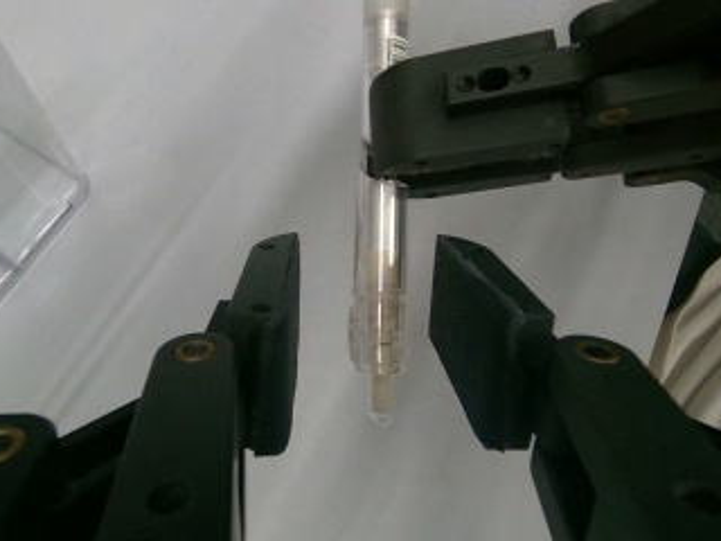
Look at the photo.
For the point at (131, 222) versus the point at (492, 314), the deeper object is the point at (131, 222).
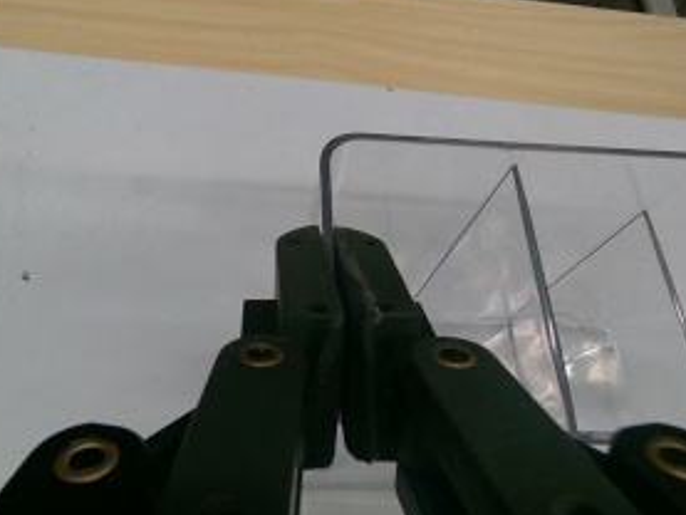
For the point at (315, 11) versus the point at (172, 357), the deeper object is the point at (315, 11).
